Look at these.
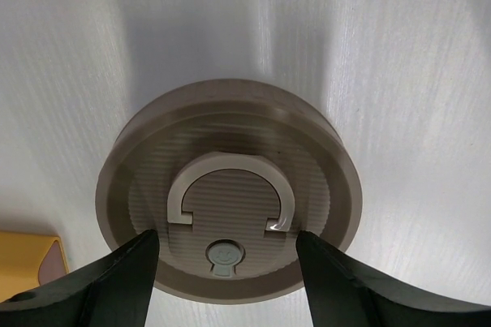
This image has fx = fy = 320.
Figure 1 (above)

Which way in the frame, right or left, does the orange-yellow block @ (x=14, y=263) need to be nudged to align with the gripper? right
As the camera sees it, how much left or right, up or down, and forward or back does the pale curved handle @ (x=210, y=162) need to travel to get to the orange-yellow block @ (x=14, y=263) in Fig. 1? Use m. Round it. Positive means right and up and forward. [-0.09, -0.04, +0.03]
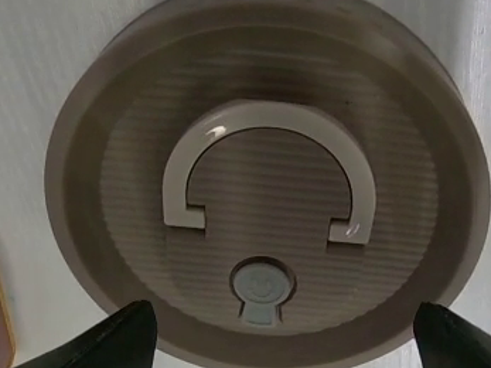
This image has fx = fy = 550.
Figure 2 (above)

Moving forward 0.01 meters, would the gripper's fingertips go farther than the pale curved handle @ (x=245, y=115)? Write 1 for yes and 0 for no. 0
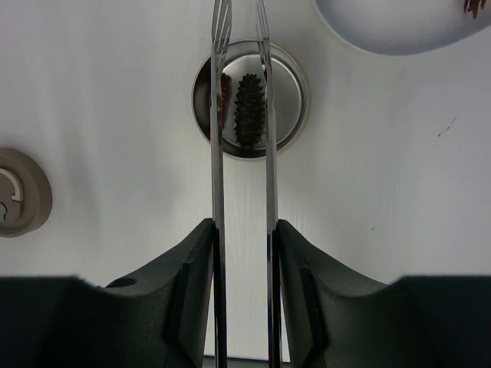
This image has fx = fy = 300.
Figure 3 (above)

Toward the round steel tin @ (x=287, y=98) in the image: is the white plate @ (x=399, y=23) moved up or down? down
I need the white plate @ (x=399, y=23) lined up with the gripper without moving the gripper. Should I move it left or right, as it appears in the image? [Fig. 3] left
